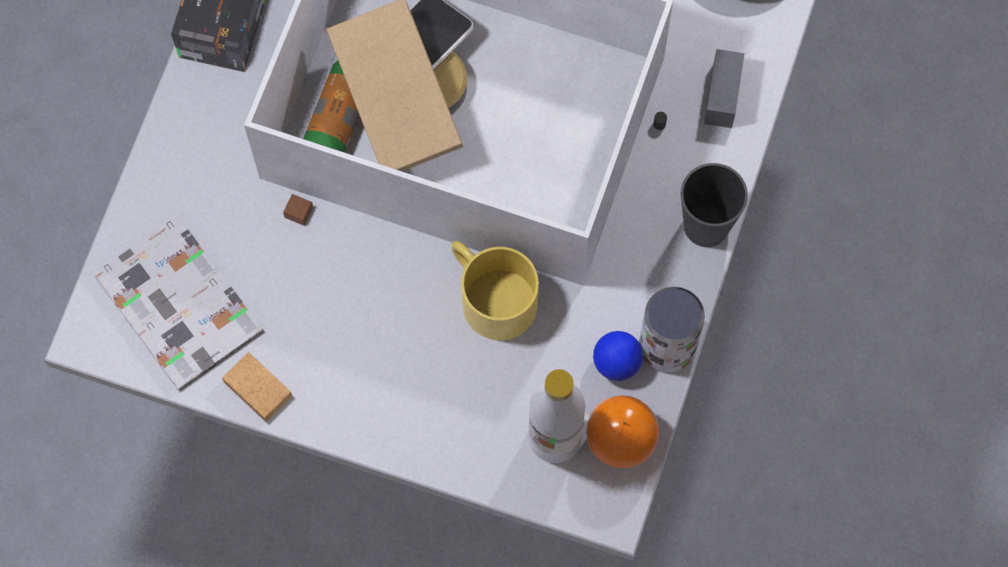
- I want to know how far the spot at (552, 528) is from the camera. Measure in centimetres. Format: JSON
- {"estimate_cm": 261}
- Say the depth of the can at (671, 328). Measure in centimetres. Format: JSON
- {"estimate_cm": 256}
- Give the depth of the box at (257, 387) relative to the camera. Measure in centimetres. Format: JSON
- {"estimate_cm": 264}
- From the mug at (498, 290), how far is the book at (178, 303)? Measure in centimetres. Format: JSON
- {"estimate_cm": 37}
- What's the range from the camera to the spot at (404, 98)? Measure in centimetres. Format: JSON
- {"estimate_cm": 266}
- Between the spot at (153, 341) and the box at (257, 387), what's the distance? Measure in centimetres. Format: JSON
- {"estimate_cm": 13}
